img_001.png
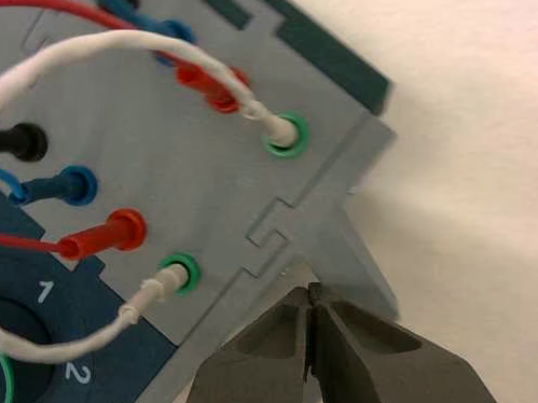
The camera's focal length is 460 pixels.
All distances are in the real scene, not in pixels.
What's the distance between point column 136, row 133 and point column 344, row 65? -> 6.7 centimeters.
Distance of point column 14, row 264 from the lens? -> 16.0 centimeters.
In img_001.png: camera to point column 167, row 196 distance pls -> 14.6 centimeters.
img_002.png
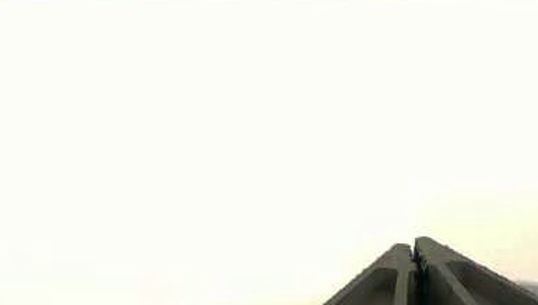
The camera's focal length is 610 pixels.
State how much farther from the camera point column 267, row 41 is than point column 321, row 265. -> 7.3 centimeters.
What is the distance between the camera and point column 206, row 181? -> 41.8 centimeters.
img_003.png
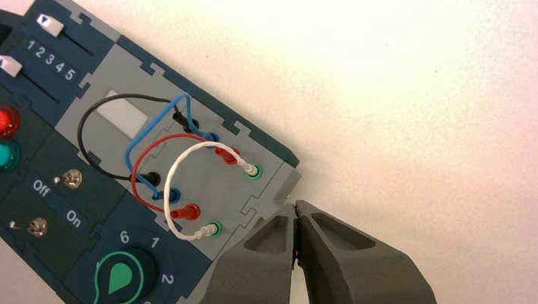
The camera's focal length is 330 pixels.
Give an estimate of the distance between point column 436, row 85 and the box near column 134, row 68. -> 28.8 centimeters.
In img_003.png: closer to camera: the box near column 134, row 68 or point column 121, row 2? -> The box near column 134, row 68.
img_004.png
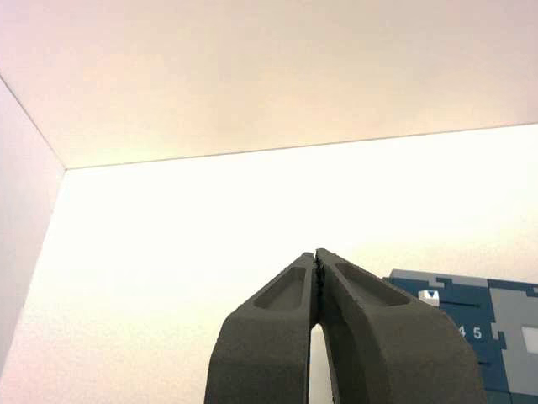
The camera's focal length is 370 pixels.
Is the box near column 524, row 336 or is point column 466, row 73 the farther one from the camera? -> Point column 466, row 73.
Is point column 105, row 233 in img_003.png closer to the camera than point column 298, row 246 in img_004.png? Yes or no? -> Yes.
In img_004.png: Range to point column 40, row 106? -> 51.6 centimeters.
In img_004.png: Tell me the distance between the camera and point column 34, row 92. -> 49.9 centimeters.
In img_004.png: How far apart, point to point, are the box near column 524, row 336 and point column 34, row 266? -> 60.6 centimeters.
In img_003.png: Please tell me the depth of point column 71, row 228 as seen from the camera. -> 28.4 centimeters.
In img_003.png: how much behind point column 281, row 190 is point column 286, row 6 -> 11.0 centimeters.
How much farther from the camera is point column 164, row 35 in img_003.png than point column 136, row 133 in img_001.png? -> 24.3 centimeters.
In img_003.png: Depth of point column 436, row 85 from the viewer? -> 31.9 centimeters.
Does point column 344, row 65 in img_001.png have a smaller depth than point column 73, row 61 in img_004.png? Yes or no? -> Yes.
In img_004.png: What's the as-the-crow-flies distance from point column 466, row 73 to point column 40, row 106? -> 61.0 centimeters.
